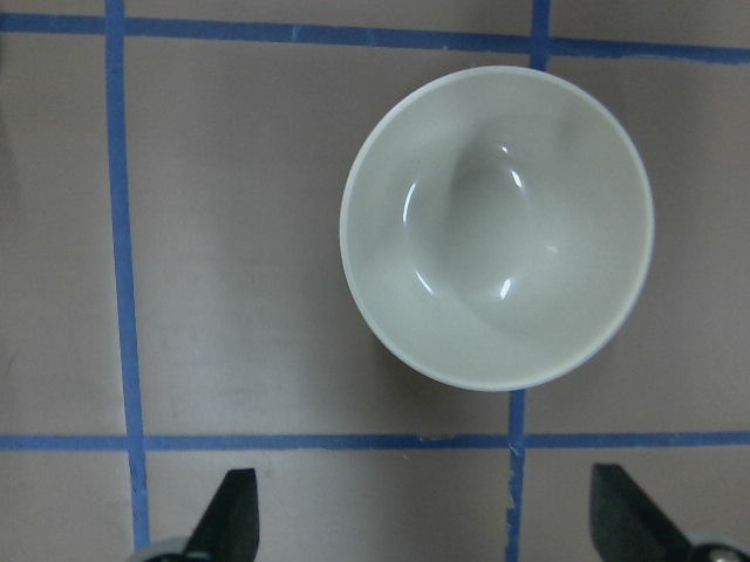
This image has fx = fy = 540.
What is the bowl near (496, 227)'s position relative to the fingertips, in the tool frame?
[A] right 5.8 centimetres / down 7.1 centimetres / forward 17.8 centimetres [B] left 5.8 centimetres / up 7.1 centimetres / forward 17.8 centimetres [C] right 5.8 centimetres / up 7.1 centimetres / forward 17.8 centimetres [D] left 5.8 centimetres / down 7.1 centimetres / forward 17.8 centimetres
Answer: [C] right 5.8 centimetres / up 7.1 centimetres / forward 17.8 centimetres
